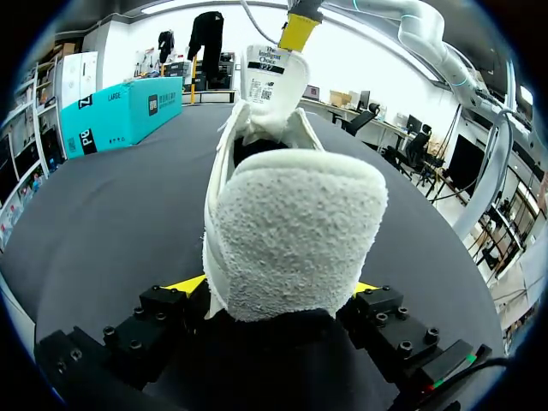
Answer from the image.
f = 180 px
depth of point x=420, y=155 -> approx. 90.4 in
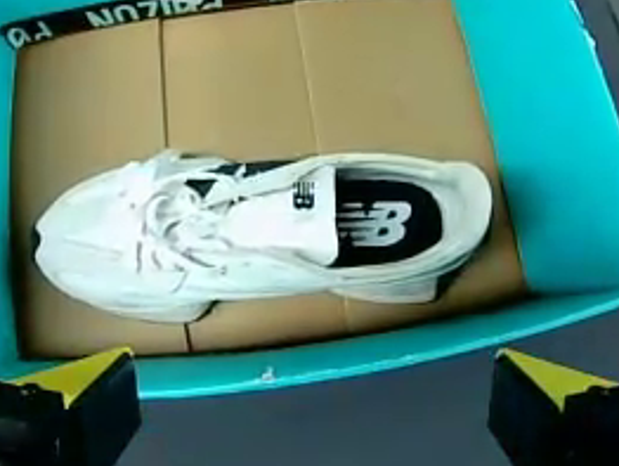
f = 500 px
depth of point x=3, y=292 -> approx. 12.6 in
